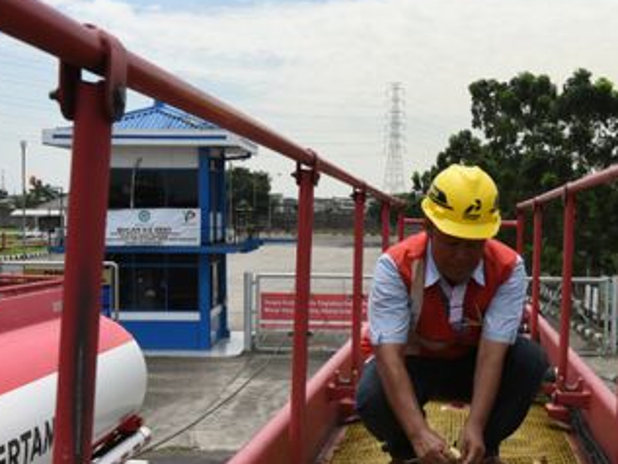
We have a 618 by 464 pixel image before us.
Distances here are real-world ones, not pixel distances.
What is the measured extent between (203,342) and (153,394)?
4.60 m

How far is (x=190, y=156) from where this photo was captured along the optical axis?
2143cm

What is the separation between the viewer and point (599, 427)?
164 inches

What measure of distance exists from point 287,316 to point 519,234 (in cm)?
1584

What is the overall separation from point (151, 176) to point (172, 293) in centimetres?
262

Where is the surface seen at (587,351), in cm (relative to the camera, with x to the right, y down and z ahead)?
(584, 251, 1985)

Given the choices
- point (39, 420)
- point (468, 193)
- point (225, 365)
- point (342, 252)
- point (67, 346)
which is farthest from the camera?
point (342, 252)

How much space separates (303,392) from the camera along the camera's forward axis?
325cm

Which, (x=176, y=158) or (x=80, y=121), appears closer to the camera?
(x=80, y=121)

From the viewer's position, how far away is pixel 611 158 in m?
25.7

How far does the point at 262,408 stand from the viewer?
15540mm

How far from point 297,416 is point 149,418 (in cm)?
1236

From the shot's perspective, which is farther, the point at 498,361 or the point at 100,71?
the point at 498,361

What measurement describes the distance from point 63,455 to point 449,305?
2.30m

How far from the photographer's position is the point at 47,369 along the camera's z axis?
5.78m

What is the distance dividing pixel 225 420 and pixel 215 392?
2275 mm

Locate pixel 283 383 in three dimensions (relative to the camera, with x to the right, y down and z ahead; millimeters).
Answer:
(-463, 2801, 17930)

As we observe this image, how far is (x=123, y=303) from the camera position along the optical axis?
2199 cm

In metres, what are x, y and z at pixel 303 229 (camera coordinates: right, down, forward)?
(-0.02, -0.01, 3.34)

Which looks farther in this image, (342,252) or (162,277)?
(342,252)

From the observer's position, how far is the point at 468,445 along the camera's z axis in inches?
122

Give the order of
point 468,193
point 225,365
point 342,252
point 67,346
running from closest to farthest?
point 67,346
point 468,193
point 225,365
point 342,252

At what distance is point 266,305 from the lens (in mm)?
22013
